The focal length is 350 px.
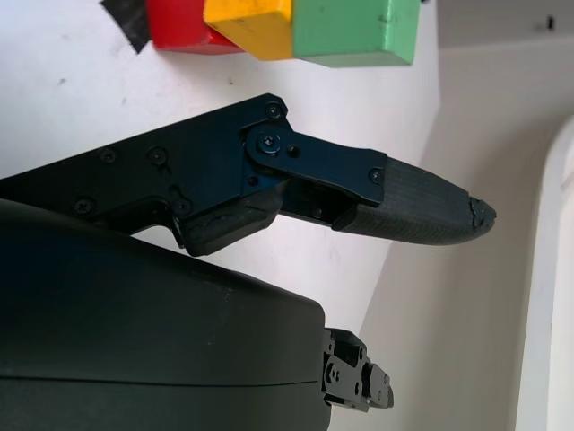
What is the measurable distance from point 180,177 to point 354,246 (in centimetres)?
51.0

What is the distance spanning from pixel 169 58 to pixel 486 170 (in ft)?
2.588

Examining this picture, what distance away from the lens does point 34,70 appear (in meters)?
0.162

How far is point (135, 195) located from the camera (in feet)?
0.249

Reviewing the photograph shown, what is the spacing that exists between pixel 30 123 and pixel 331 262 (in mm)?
396

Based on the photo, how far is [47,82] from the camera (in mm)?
167

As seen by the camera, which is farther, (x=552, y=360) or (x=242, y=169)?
(x=552, y=360)

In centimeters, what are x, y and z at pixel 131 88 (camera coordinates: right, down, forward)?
(-9.5, -7.4, 20.3)

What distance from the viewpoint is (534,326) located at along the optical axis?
1.677ft

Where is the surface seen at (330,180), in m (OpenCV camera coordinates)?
(0.009, -0.009, 0.090)

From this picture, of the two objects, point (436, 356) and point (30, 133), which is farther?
point (436, 356)

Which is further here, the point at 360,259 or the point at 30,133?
the point at 360,259

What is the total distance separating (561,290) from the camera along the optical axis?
0.632 meters

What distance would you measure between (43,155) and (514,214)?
2.660ft

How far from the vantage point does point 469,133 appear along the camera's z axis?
0.883 meters

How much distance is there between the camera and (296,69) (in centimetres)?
34.4

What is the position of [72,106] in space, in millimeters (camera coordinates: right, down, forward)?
(-113, -56, 177)

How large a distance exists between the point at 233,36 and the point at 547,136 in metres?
0.898

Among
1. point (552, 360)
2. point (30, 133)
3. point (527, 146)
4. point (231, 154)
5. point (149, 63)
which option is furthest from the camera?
point (527, 146)

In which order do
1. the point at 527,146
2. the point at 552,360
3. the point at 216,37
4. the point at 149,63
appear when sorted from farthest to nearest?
the point at 527,146, the point at 552,360, the point at 149,63, the point at 216,37

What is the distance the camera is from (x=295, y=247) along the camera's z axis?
1.320ft

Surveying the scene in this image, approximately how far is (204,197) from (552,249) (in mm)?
673

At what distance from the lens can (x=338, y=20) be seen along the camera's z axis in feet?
0.504
